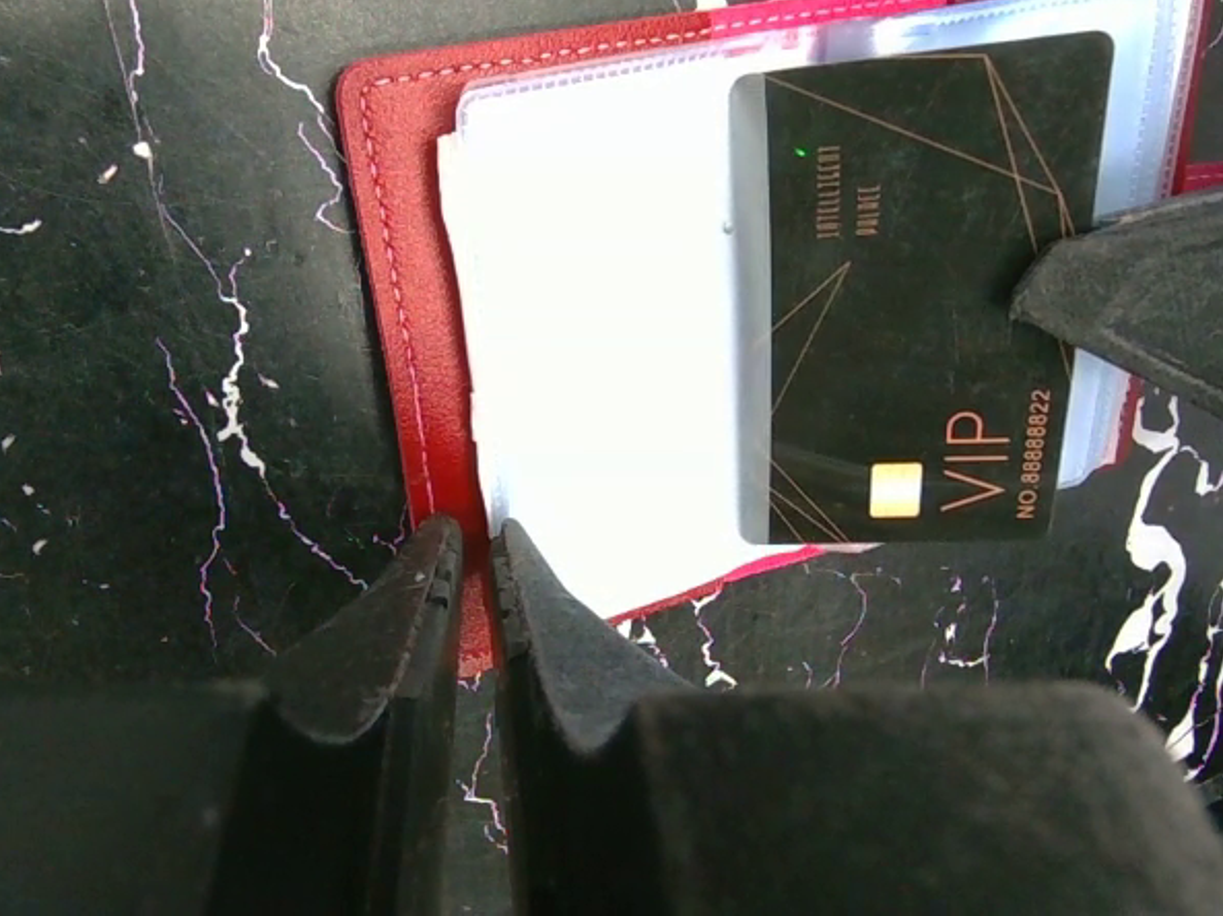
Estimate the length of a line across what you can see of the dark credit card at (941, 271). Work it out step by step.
Physical span ≈ 8.1 cm
Edges: (939, 53), (944, 538)
Span in pixels = √((944 - 939)² + (538 - 53)²) = 485 px
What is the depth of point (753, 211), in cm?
14.2
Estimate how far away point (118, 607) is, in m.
0.138
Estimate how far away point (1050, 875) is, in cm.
3.0
